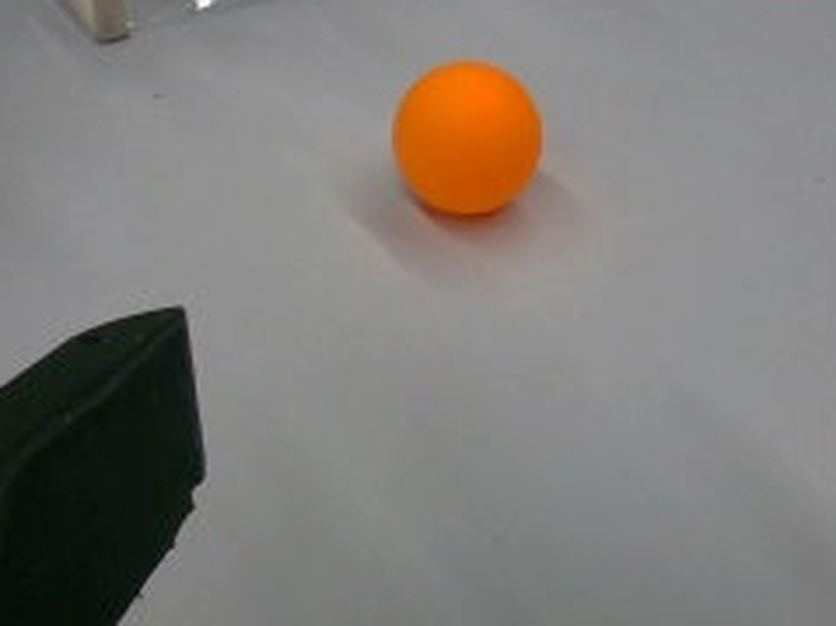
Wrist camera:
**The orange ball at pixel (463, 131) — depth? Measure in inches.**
7.5 in.

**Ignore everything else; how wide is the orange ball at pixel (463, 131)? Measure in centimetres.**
3.8 cm.

